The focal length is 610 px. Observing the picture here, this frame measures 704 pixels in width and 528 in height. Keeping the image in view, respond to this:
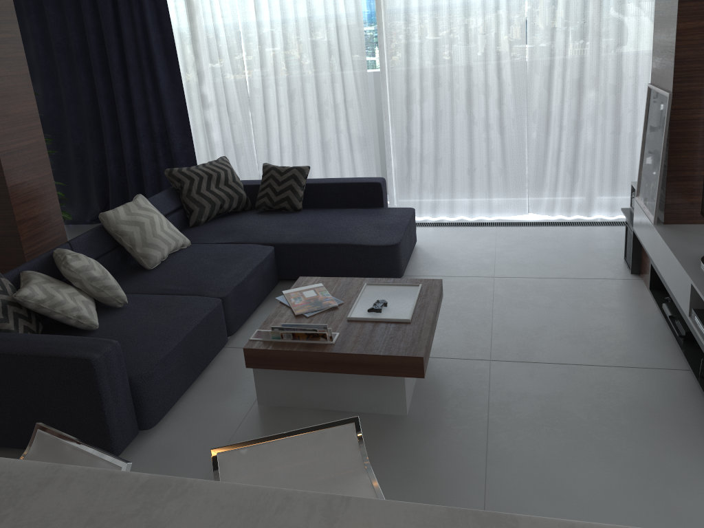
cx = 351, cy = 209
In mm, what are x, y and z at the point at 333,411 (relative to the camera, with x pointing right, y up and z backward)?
(-86, -914, -2753)

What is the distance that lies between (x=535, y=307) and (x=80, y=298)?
8.19 ft

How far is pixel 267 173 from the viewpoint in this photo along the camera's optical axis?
487 centimetres

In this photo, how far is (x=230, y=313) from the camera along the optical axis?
3449 millimetres

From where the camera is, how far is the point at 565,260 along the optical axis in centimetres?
420

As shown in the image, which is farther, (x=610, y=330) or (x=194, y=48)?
(x=194, y=48)

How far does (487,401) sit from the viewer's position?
272cm

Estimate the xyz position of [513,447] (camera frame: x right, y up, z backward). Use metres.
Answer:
(0.64, -0.95, -2.42)

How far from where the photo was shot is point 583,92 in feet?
15.5

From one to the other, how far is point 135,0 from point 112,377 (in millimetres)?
3962

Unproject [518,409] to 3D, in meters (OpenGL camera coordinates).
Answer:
(0.73, -0.87, -2.65)

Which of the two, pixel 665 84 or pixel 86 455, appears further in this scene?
pixel 665 84

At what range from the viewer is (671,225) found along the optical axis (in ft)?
10.6

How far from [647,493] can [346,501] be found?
1.48 metres

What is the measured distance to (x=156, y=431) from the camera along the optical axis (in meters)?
2.72

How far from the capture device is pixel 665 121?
3114 millimetres

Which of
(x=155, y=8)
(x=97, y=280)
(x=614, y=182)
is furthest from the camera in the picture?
(x=155, y=8)

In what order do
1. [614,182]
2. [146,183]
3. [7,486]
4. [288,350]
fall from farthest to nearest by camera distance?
[146,183] > [614,182] > [288,350] > [7,486]

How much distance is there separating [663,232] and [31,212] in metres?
4.21

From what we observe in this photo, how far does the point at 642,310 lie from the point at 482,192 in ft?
6.48

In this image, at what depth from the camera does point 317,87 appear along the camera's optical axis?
524cm

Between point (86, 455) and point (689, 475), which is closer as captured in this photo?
point (86, 455)

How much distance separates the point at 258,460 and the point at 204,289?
209 centimetres
